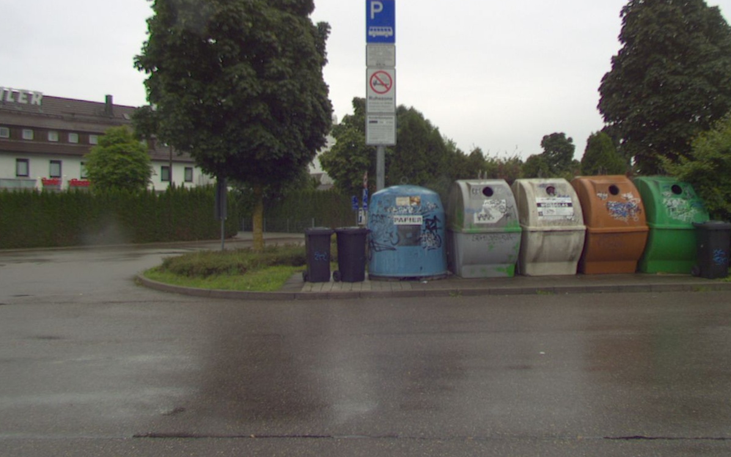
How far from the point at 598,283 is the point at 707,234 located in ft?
6.70

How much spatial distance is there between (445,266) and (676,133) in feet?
24.2

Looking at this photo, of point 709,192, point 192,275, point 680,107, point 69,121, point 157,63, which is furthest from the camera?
point 69,121

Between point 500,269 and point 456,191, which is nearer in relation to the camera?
point 500,269

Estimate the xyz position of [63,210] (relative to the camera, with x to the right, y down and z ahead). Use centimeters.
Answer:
(-1566, -93, 3235)

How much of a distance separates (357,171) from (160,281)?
1873 centimetres

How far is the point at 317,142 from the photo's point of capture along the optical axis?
14.0 metres

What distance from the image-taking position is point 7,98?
54241 millimetres

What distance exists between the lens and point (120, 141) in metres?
36.5

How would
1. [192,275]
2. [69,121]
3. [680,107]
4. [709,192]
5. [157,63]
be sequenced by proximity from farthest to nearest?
[69,121] > [680,107] > [157,63] > [192,275] > [709,192]

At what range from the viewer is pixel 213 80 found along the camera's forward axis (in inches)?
574

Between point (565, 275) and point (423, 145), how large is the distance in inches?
147

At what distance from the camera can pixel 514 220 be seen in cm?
1011

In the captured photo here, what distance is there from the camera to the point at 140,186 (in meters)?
36.9

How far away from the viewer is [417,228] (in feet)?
33.7

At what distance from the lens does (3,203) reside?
31.2 m

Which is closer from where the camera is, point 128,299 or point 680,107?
point 128,299

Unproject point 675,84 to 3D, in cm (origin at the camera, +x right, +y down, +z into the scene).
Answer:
(719, -324, 1376)

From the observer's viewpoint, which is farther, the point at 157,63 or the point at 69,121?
the point at 69,121

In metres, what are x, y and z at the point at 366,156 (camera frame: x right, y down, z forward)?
(0.07, -3.06, 26.44)

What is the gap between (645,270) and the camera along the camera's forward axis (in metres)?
10.7

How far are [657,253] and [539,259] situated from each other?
6.61 feet

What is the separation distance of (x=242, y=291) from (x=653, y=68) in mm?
10764
